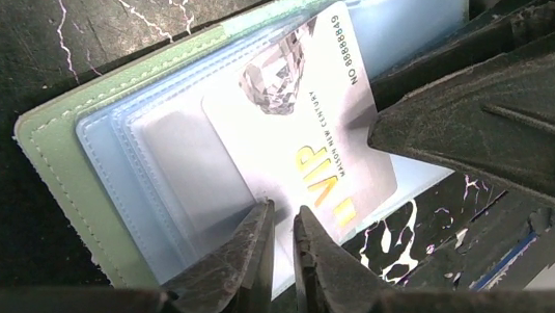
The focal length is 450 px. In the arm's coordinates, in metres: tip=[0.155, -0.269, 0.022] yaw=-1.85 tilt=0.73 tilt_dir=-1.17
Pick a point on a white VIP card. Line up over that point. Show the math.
White VIP card: at (303, 129)
Spot straight below the gripper: (274, 208)
Error right in the image ≈ 0.011 m
Error up in the image ≈ 0.026 m
Image right, in the arm's axes = (cos(yaw), sin(yaw)) = (cos(-1.85), sin(-1.85)) = (-0.276, -0.961)
Image up, in the arm's axes = (-sin(yaw), cos(yaw)) = (0.961, -0.276)
Move = error right × image right + error up × image up = 0.011 × (-0.276, -0.961) + 0.026 × (0.961, -0.276) = (0.022, -0.018) m
New position = tip + move = (0.155, -0.269) + (0.022, -0.018) = (0.177, -0.287) m
Distance to move = √(0.022² + (-0.018)²) = 0.028 m
Lined up to begin with (within 0.02 m)? 0.028 ≥ 0.02, so no
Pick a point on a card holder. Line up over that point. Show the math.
Card holder: at (68, 164)
Spot straight below the gripper: (274, 208)
Error right in the image ≈ -0.059 m
Error up in the image ≈ 0.031 m
Image right, in the arm's axes = (cos(yaw), sin(yaw)) = (cos(-1.85), sin(-1.85)) = (-0.276, -0.961)
Image up, in the arm's axes = (-sin(yaw), cos(yaw)) = (0.961, -0.276)
Move = error right × image right + error up × image up = -0.059 × (-0.276, -0.961) + 0.031 × (0.961, -0.276) = (0.046, 0.048) m
New position = tip + move = (0.155, -0.269) + (0.046, 0.048) = (0.201, -0.221) m
Distance to move = √(0.046² + 0.048²) = 0.066 m
Lined up to begin with (within 0.02 m)? 0.066 ≥ 0.02, so no
